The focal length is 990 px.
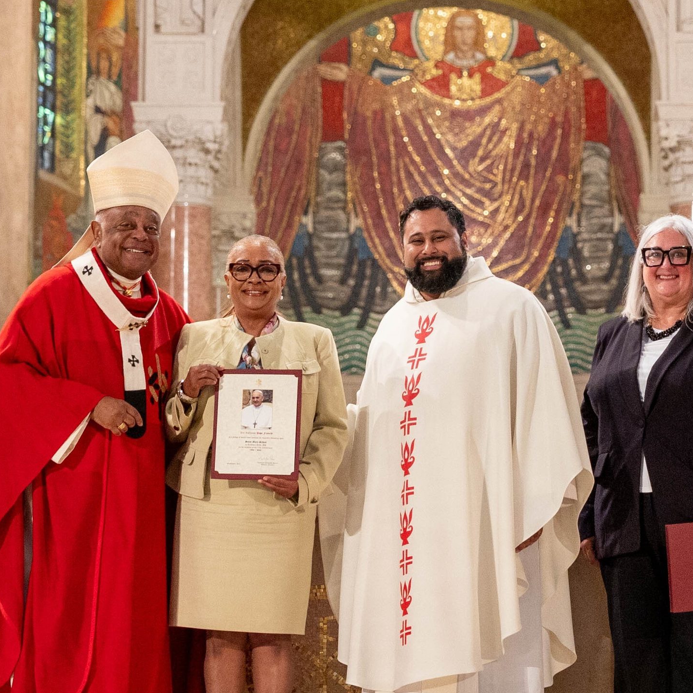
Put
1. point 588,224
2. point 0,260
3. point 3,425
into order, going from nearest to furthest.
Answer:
point 3,425 < point 0,260 < point 588,224

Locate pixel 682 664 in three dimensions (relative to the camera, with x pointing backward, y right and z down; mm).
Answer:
(-2934, 1000, 947)

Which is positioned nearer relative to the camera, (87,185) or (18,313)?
(18,313)

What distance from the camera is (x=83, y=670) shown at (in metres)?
2.98

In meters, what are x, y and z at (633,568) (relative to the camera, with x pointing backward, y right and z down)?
(-3.01, 0.88, 0.68)

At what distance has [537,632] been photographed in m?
3.18

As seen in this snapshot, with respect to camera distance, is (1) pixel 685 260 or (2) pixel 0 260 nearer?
(1) pixel 685 260

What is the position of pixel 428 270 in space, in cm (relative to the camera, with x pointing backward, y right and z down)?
(-328, 27, -25)

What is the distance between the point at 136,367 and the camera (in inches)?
127

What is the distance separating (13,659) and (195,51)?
6.82m

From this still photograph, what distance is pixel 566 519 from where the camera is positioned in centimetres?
324

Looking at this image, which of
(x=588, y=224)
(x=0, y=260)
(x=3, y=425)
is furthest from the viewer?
(x=588, y=224)

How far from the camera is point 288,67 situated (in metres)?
12.0

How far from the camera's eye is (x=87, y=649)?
3002 mm

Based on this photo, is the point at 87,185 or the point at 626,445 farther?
the point at 87,185

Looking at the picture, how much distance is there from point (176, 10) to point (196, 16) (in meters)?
0.19

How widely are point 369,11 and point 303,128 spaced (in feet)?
5.60

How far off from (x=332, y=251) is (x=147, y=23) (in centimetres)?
482

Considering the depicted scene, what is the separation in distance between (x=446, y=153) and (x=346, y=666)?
10.3 metres

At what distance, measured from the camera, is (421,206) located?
10.8 feet

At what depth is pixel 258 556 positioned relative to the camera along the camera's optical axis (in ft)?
9.98

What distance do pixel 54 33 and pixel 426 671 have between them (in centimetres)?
762

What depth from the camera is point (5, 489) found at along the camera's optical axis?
3.06 meters
